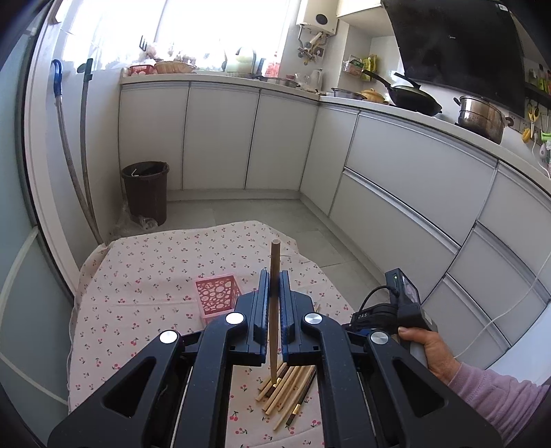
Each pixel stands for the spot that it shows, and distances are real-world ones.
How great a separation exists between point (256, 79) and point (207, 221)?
3.498ft

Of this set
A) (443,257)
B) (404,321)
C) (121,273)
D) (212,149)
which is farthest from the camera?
(212,149)

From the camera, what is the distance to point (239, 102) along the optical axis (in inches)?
40.68

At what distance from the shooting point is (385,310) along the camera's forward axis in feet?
0.83

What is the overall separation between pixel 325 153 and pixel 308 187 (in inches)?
11.36

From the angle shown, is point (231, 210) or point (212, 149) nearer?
point (212, 149)

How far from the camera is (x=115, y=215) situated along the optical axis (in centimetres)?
88.7

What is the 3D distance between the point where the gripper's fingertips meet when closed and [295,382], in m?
0.28

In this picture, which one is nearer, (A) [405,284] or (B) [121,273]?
(A) [405,284]

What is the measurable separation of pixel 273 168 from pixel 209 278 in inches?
44.08

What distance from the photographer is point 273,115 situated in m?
1.15

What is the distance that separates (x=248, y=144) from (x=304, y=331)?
1248 millimetres

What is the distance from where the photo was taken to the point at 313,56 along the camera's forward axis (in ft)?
4.61

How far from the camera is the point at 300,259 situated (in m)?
0.58

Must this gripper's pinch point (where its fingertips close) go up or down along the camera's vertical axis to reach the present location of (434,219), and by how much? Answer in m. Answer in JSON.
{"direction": "up", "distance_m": 0.054}

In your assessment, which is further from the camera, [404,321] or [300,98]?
[300,98]

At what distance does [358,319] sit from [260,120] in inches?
45.80

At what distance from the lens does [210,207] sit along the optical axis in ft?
4.11

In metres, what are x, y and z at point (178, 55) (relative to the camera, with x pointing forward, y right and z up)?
(1.108, -0.750, 1.304)

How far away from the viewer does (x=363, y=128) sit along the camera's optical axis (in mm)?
898

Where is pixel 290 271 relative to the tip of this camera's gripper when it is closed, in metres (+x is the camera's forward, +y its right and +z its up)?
(0.400, 0.038, -0.083)

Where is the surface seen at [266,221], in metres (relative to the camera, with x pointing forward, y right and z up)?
(1.246, -0.057, 0.023)

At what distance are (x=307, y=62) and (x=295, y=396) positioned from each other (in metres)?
2.08

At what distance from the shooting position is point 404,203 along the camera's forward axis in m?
0.75

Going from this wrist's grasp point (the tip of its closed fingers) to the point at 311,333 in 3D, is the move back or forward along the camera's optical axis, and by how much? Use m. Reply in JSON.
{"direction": "back", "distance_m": 0.059}

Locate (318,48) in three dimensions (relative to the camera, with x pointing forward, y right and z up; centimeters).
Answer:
(136.8, 37.7, 155.8)

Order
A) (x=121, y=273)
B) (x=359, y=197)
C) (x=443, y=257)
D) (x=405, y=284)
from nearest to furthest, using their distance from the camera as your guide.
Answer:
(x=405, y=284)
(x=121, y=273)
(x=443, y=257)
(x=359, y=197)
